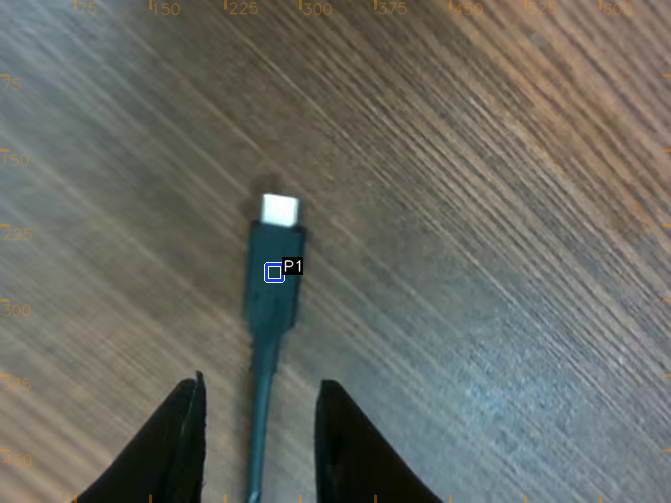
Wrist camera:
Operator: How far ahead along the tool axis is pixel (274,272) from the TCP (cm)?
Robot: Approx. 2.9 cm
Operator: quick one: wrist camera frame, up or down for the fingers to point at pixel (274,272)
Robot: Up
